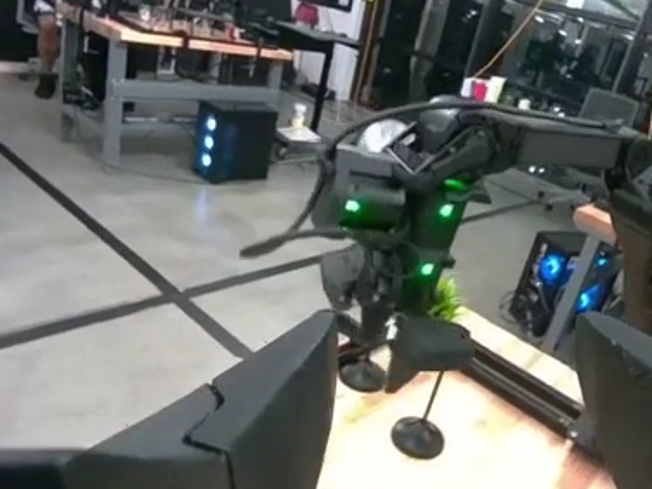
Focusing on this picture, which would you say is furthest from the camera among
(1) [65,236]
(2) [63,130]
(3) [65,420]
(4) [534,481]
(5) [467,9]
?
(5) [467,9]

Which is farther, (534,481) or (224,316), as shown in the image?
(224,316)

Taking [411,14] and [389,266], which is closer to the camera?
[389,266]

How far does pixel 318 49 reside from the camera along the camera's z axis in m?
4.192

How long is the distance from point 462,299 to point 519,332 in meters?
0.366

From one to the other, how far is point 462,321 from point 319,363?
3.131ft

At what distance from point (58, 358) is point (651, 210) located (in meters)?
1.971

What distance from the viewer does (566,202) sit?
492.0 centimetres

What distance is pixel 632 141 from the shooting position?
0.506 meters

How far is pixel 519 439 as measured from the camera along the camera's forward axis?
754mm

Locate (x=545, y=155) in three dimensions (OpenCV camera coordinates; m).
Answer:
(0.198, -0.081, 0.483)

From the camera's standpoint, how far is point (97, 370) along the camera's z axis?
6.584 feet

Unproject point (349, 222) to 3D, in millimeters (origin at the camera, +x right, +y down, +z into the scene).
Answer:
(21, -18, 467)

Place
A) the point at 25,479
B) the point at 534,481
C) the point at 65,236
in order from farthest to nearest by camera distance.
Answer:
the point at 65,236
the point at 534,481
the point at 25,479

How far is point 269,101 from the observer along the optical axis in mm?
3930

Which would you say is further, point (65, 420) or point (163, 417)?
point (65, 420)

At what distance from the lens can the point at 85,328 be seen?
219.9 cm

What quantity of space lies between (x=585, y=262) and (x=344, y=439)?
5.285 feet

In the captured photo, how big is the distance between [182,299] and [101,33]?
1.660m

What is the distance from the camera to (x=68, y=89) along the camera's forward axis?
11.982 feet

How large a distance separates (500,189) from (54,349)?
4000 millimetres

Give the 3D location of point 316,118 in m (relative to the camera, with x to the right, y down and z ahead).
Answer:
(-0.059, -1.032, 4.676)

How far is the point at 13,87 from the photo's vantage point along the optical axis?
15.358 ft
